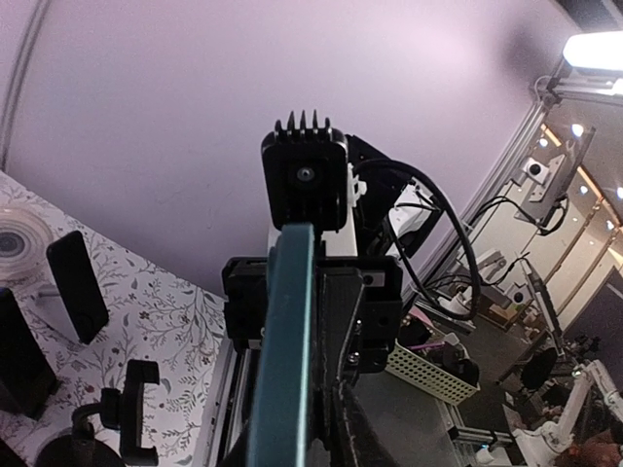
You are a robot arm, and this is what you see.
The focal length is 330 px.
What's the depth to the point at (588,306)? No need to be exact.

Judging by eye, the point at (588,306) is 262 centimetres from the camera.

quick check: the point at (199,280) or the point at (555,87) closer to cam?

From the camera's viewpoint, the closer of the point at (199,280) and the point at (555,87) is the point at (555,87).

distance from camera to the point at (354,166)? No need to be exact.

The point at (354,166) appears at a camera distance of 23 centimetres.

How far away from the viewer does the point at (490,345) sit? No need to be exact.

The scene depth at the point at (490,345) is 360 centimetres.

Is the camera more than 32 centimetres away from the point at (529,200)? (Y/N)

Y

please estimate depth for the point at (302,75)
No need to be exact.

Judging by eye, the point at (302,75) is 55 centimetres from the camera.

